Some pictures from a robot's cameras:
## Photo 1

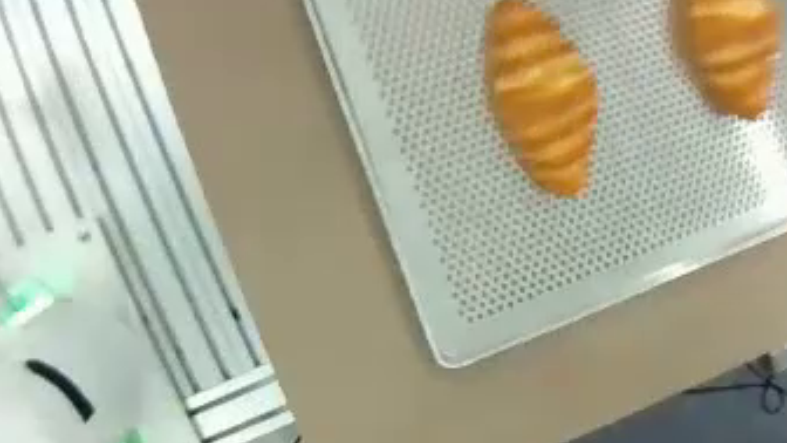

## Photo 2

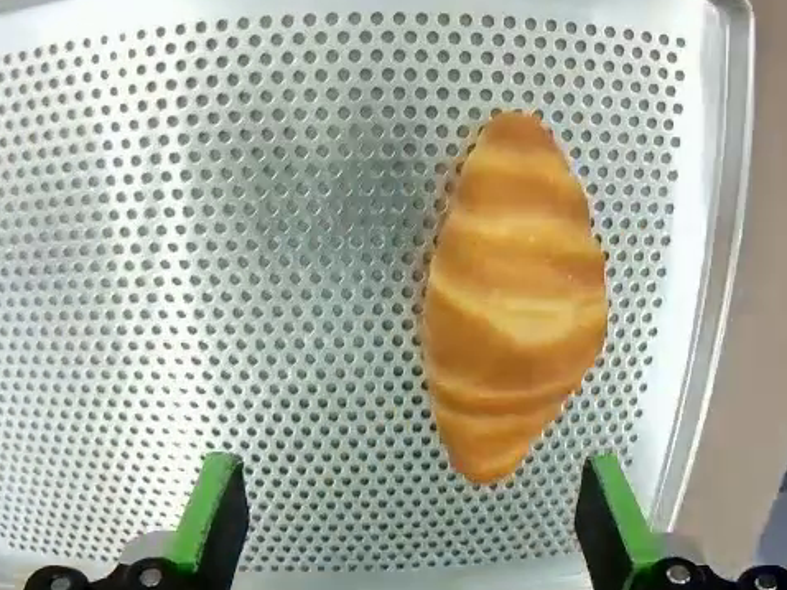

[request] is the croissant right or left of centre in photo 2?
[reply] right
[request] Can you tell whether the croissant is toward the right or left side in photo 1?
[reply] right
